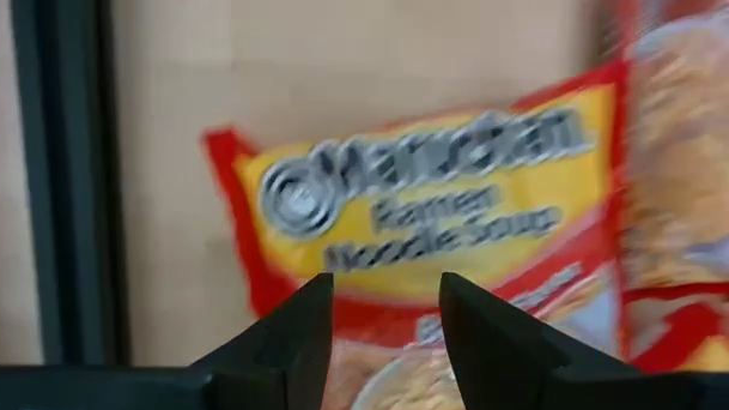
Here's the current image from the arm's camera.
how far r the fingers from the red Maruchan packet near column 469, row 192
It measures 1.5 inches.

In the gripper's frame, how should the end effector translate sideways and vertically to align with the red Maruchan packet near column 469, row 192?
You'd move 1.0 inches right and 0.9 inches up.

